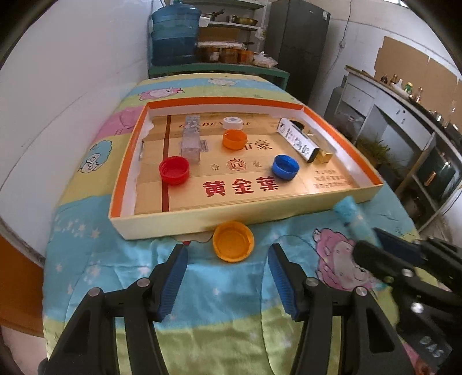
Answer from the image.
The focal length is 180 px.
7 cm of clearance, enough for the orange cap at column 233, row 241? yep
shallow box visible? yep
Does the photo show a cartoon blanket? yep
